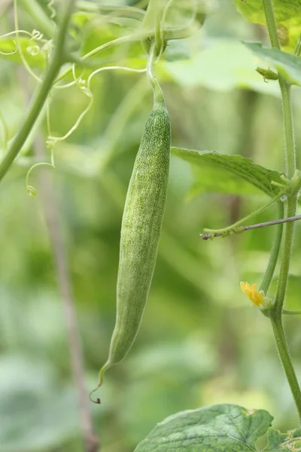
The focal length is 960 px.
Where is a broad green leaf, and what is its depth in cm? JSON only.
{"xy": [208, 430], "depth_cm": 63.2}
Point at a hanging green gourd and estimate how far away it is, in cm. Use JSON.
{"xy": [141, 226], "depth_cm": 59.4}
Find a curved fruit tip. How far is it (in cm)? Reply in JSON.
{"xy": [99, 383], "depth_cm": 63.2}
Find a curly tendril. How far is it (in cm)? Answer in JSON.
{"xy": [89, 95], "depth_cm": 67.0}
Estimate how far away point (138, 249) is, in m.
0.60
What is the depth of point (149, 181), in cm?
59.2
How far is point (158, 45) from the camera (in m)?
0.62
